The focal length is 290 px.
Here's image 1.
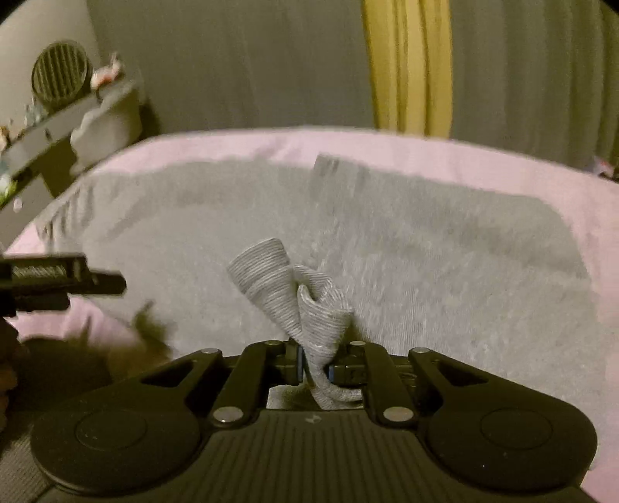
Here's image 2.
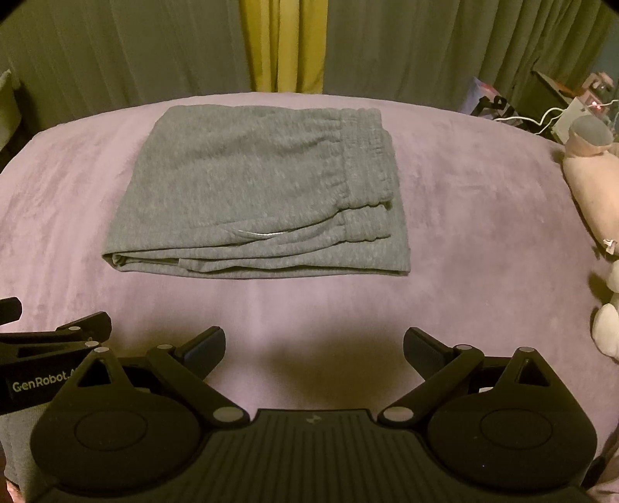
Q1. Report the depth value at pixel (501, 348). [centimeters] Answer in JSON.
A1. {"estimate_cm": 27.6}

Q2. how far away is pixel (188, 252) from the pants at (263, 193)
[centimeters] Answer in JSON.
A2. {"estimate_cm": 10.1}

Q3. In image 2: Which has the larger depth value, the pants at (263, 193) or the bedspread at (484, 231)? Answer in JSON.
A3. {"estimate": "bedspread"}

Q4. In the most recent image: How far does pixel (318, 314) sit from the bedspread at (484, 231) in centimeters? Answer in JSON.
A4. {"estimate_cm": 25.6}

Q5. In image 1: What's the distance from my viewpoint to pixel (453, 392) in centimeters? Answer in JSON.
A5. {"estimate_cm": 6.2}

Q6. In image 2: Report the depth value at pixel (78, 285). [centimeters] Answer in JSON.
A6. {"estimate_cm": 27.9}

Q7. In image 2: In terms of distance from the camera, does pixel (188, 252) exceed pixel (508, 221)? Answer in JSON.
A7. {"estimate": false}

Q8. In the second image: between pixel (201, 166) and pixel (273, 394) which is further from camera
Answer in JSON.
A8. {"estimate": "pixel (201, 166)"}

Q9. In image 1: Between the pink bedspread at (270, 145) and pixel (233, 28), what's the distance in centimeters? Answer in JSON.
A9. {"estimate_cm": 100.1}

